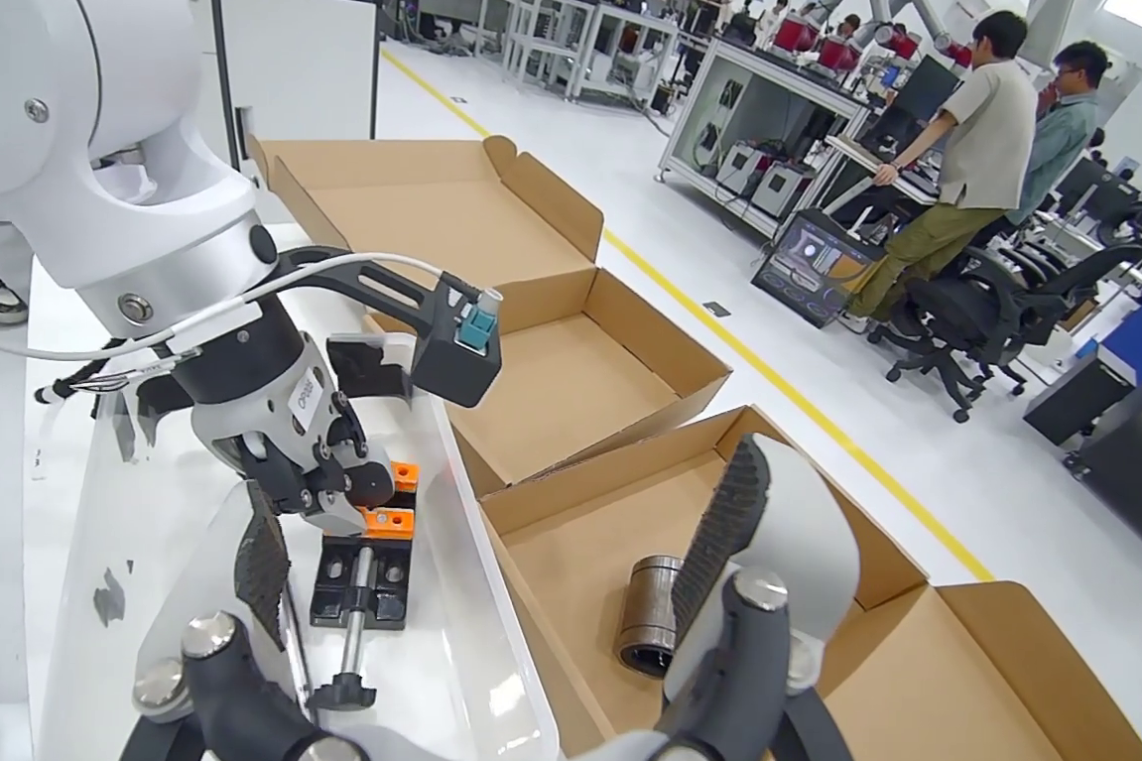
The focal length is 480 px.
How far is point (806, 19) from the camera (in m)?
2.761
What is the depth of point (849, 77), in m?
2.935
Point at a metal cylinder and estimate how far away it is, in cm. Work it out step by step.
Pixel: (648, 614)
Opposite edges: (637, 671), (665, 554)
Apparent size = √((665 − 637)² + (671 − 554)²) = 120 px
Real size ≈ 8.3 cm
Depth = focal length × real size ÷ apparent size = 480 × 8.3 ÷ 120 = 33.2 cm
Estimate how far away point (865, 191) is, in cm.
243.2
